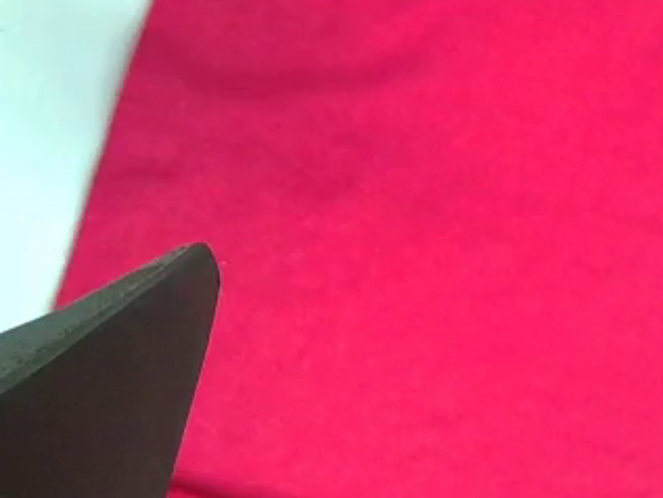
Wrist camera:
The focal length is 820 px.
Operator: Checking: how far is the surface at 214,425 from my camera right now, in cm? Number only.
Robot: 33.1
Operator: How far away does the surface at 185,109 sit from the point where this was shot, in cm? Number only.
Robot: 30.0
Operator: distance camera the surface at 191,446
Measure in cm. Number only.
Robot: 33.2
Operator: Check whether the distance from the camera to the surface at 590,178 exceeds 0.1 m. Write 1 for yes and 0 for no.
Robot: 1
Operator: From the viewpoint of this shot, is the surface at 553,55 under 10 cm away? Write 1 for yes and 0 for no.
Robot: 0
